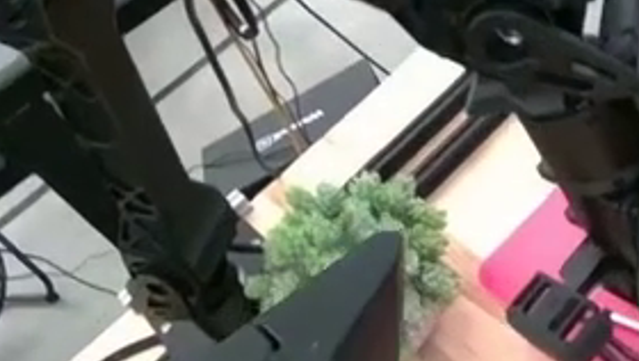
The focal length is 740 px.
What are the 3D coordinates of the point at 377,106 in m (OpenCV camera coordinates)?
(0.066, -0.081, 0.815)

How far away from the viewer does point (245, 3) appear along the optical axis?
1.449m

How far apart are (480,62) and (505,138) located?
1.321ft

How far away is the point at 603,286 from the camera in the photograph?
40.1cm

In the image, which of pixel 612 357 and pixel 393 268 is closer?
pixel 393 268

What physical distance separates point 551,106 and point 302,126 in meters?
1.973

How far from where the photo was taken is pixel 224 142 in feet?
7.858

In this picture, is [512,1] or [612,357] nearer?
[512,1]

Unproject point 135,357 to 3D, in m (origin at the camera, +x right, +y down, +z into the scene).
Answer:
(-0.162, 0.160, 0.731)

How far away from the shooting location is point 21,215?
293.0cm

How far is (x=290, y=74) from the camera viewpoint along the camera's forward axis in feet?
9.109

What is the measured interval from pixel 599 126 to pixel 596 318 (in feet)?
0.372

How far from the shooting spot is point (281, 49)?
115.40 inches

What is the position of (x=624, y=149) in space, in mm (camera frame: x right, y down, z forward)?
(140, -14, 325)

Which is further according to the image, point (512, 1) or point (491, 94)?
point (491, 94)

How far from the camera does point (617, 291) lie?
15.58 inches

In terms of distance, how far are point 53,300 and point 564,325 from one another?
2.345m

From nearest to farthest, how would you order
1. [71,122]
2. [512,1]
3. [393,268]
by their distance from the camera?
[393,268] < [512,1] < [71,122]

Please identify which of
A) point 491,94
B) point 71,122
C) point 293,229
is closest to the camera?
point 491,94

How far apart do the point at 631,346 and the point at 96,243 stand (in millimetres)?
2336

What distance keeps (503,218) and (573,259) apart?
0.221m

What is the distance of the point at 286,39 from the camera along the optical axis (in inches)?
116.74

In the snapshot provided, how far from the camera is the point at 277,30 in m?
3.065
